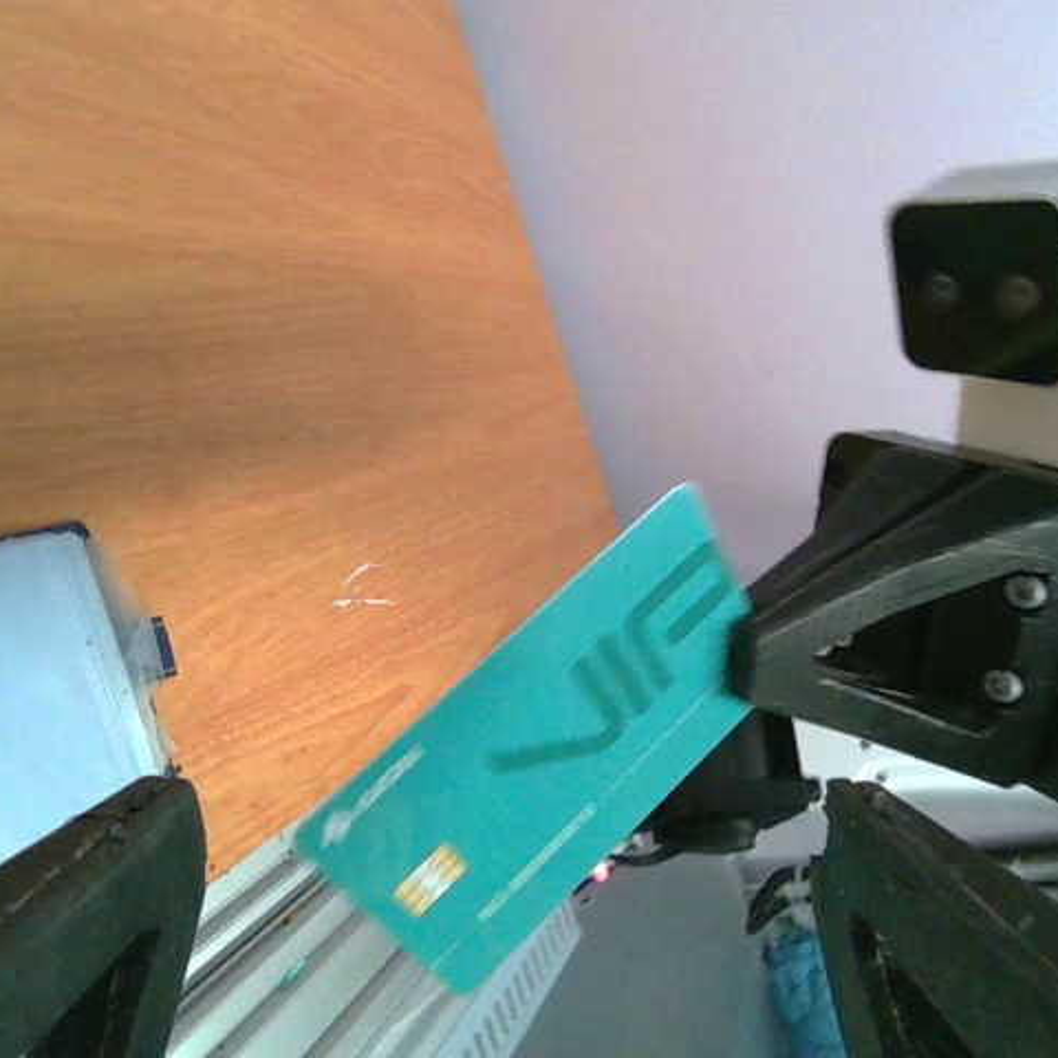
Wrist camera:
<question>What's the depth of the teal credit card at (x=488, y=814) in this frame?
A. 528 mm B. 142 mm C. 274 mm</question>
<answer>B</answer>
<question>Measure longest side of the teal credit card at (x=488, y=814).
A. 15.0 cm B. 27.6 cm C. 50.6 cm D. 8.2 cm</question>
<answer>D</answer>
